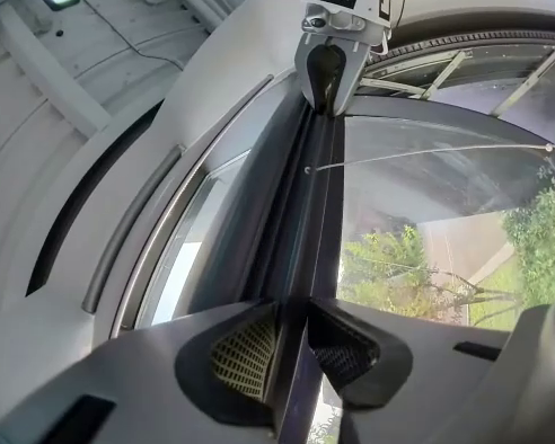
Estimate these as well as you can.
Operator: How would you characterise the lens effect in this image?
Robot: The image shows strong wide-angle distortion, with many edges appearing curved.
Operator: The spot at <167, 201> from the dark screen bar at <313, 219>, distance (cm)? No need to be exact. Number only.
Robot: 15
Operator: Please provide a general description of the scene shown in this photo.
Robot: The photo is a strongly curved wide-angle view of a dark upright frame beside glass panes, with two gripper fingers bearing textured pads in the foreground. Greenery and a pale paved area are visible through the glass on the right. A pale, light-coloured structure fills the upper left, and a light-coloured device with a dark oval area is at the top.
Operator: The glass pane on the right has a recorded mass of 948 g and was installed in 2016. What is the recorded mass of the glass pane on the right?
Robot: 948 g
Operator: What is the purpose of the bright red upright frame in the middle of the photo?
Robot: The upright frame in the middle is dark, not bright red.
